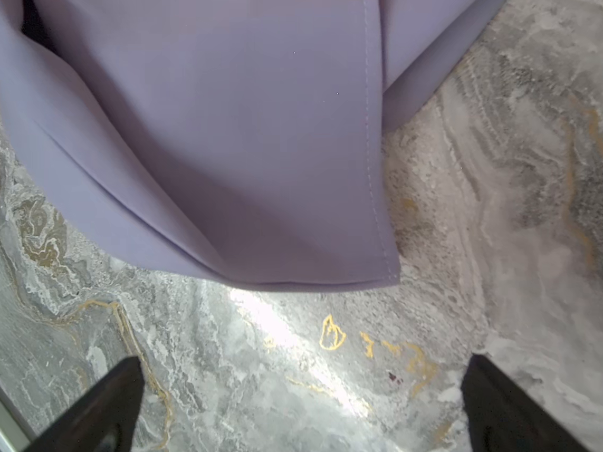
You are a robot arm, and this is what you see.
Q1. I'm trying to aim at the lavender cloth seen at 263,6 — tell me the sideways and up/down shift. Use a full sentence.
A1. To face the lavender cloth seen at 263,6 head-on, the hand should translate 1.6 cm to the left and 8.0 cm up.

Q2. Please estimate how far the lavender cloth seen at 263,6 lies ahead of the gripper tips along its pointing axis. Use a full sentence.
A2. The approach depth from the fingertips to the lavender cloth seen at 263,6 is about 10.3 cm.

